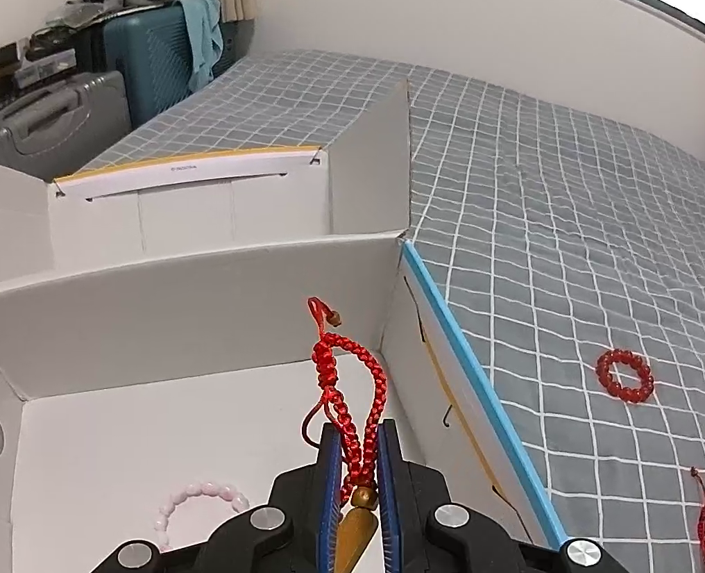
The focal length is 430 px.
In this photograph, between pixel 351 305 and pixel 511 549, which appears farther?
pixel 351 305

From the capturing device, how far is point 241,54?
1.16 m

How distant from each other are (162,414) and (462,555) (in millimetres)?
293

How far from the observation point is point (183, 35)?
2.809ft

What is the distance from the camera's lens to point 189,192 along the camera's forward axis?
457 mm

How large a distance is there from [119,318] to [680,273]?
0.78m

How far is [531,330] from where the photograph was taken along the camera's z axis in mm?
411

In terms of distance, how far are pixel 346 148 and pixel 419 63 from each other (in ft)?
2.72

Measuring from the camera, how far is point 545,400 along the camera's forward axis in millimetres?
342

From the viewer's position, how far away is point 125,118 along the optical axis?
31.44 inches

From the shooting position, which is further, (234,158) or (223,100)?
(223,100)

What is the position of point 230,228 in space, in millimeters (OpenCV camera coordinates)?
(-140, -68, 474)

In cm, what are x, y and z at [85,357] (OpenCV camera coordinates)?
(-20.4, 4.8, 27.6)

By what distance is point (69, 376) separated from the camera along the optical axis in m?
0.28

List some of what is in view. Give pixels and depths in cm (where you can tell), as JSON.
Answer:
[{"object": "pink bead bracelet", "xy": [200, 502]}, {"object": "gold pendant", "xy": [355, 543], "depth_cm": 9.6}, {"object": "open white cardboard box", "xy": [193, 297], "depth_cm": 27.4}]

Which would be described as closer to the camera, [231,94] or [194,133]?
[194,133]

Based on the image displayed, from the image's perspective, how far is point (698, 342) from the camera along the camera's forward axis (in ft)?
1.43

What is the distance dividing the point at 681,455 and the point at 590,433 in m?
0.11
